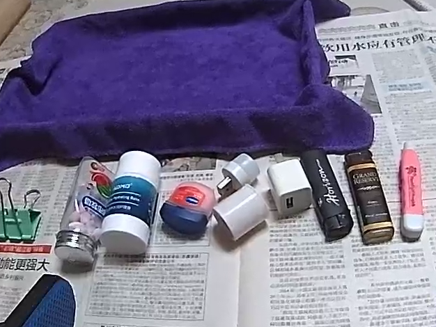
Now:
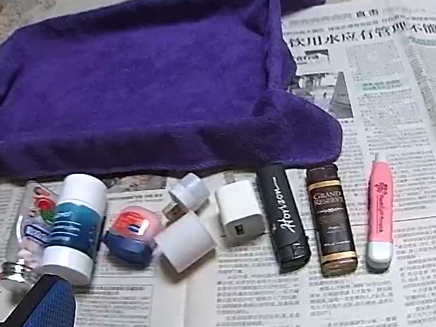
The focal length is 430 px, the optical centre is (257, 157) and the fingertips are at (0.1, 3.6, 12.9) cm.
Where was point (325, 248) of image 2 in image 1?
[366, 218]
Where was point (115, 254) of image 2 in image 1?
[170, 226]
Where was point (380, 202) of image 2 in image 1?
[411, 182]
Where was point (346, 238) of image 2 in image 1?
[383, 211]
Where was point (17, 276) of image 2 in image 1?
[73, 243]
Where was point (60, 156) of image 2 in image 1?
[114, 136]
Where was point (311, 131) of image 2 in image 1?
[349, 121]
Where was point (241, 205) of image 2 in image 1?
[292, 180]
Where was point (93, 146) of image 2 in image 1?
[149, 127]
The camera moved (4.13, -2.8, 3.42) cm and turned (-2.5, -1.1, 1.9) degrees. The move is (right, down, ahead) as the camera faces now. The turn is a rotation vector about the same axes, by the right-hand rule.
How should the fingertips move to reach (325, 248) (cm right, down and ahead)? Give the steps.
Same point in image 1: (366, 218)
Lens distortion: small
Without the rotation = (366, 218) rotated by (2.5, 1.1, -1.9) degrees = (376, 195)
Shift in y = 195 - 248 = -53 px
Pixels from centre = 195 - 157 = 38 px
Depth = (focal length * move down - pixels from centre * move ahead) / shift = (430 * (-2.8) - 38 * 3.42) / (-53) = (-1204 - 129.96) / (-53) = -1333.96 / (-53) = 25.2 cm
Right of the camera: about 4.1 cm
Down from the camera: about 5.4 cm
From the fingertips = (right, down, depth) - fingertips = (4.1, 5.4, 25.2) - (0.1, 3.6, 12.9) = (4.0, 1.8, 12.3) cm
Between the fingers? no
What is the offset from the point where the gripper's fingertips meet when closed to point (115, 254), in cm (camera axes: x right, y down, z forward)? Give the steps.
Same point in image 1: (170, 226)
Lens distortion: too large to triangulate
Depth: about 27.6 cm
Right of the camera: about -9.6 cm
Down from the camera: about 6.6 cm
From the fingertips = (right, down, depth) - fingertips = (-9.6, 6.6, 27.6) - (0.1, 3.6, 12.9) = (-9.7, 3.0, 14.7) cm
Between the fingers? no
